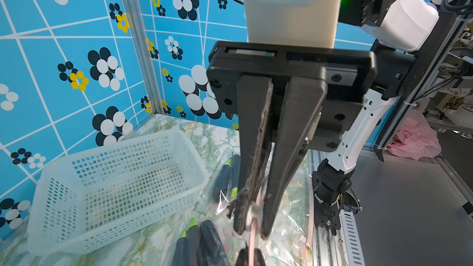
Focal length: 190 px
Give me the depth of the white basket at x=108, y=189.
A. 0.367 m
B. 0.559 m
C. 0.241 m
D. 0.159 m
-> B
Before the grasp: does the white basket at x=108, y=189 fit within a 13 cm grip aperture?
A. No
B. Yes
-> A
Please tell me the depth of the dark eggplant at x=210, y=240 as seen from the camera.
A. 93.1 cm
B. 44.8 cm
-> B
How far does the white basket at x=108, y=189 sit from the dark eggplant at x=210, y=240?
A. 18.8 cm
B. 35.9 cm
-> B
